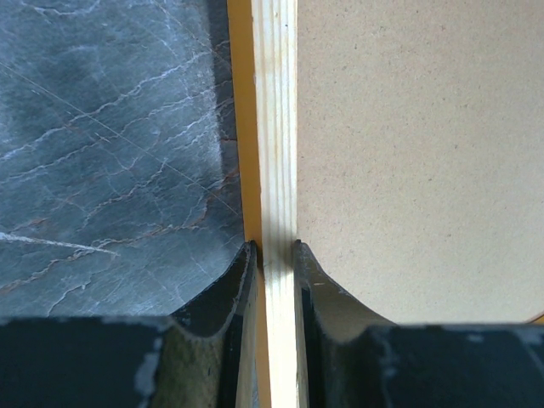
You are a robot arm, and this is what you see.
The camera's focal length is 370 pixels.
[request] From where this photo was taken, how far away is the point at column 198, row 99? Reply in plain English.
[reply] It's roughly 4.8 inches from the lens.
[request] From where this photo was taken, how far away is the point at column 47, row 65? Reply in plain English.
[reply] It's roughly 4.0 inches from the lens.
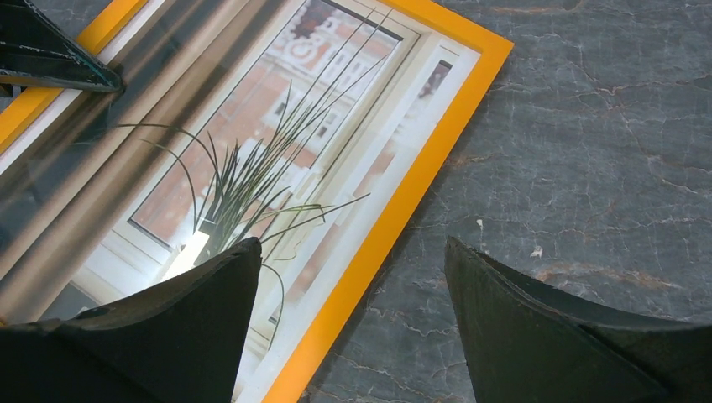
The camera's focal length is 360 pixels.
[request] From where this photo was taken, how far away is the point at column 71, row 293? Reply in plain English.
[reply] It's roughly 11.4 inches from the lens.
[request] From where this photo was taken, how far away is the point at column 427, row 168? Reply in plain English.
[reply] It's roughly 11.5 inches from the lens.
